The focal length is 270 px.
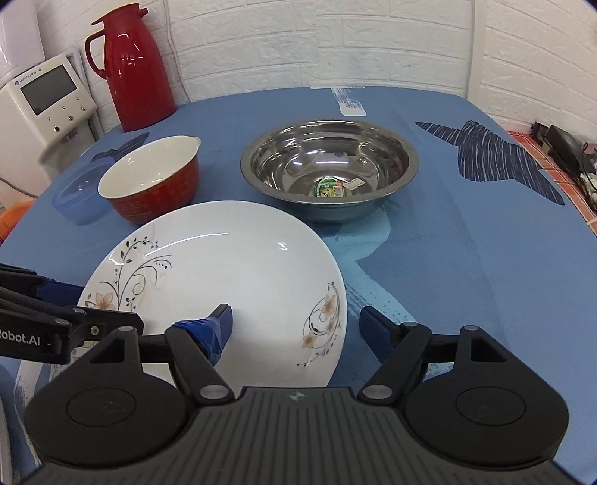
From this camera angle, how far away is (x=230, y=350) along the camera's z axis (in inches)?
6.04

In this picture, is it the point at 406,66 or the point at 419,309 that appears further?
the point at 406,66

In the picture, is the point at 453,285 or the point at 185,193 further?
the point at 185,193

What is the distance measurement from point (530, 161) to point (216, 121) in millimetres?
508

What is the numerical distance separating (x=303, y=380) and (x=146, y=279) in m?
0.140

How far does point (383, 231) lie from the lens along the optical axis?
0.216 metres

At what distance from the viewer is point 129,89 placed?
17.27 inches

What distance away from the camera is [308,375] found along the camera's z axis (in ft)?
0.389

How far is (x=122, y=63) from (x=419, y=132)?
0.579 metres

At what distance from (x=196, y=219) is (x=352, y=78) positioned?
0.506m

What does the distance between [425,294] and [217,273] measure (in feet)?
0.475

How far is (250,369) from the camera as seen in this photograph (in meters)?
0.143

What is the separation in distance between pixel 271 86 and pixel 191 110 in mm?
184

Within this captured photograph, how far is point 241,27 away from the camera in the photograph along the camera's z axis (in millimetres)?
448

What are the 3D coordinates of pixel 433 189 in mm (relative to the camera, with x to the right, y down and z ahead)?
(134, -54, 250)

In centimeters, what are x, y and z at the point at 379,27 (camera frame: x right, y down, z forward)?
(16.7, -44.6, 42.8)

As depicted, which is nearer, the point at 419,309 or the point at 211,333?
the point at 211,333

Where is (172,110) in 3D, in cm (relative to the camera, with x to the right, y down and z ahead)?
(-28.0, -29.7, 52.5)

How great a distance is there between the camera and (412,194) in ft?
0.809

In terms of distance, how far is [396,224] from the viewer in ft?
0.722

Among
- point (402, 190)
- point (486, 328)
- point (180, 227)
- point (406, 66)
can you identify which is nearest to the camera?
point (486, 328)

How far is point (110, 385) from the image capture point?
0.164ft

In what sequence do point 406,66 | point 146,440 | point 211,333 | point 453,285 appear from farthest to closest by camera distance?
1. point 406,66
2. point 453,285
3. point 211,333
4. point 146,440
